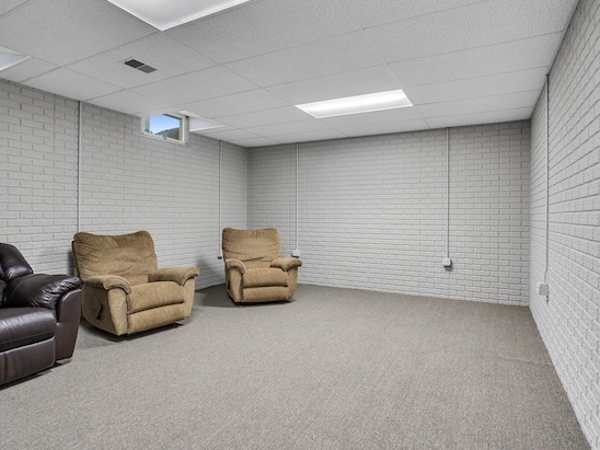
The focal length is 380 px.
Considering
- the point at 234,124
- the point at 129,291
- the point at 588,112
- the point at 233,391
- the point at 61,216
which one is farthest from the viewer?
the point at 234,124

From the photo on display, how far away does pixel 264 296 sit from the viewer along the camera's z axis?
5.03m

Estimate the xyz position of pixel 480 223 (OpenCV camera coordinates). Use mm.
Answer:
(2566, -15, 5372)

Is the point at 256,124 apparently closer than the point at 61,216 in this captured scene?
No

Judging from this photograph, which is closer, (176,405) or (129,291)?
(176,405)

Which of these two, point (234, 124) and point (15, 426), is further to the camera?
point (234, 124)

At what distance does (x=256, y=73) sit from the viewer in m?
3.56

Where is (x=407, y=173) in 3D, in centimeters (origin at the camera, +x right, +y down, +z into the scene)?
(167, -80, 586)

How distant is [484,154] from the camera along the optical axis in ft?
17.4

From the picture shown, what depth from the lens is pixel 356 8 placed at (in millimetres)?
2455

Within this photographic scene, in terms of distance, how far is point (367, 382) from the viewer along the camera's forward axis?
2690mm

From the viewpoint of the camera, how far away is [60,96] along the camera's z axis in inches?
168

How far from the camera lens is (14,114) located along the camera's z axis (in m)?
3.87

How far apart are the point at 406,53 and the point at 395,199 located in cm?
312

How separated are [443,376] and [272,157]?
5215 millimetres

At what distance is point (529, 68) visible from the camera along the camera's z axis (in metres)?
3.33

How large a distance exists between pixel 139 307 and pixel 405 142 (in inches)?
173

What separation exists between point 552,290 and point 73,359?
13.0 ft

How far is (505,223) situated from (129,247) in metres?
4.91

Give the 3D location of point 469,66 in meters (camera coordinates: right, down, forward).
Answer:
(1.48, -1.39, 3.30)

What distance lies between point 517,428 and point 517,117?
163 inches

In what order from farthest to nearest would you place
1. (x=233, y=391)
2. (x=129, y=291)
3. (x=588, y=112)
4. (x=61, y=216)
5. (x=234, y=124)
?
(x=234, y=124) > (x=61, y=216) > (x=129, y=291) > (x=233, y=391) > (x=588, y=112)

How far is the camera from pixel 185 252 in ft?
19.6
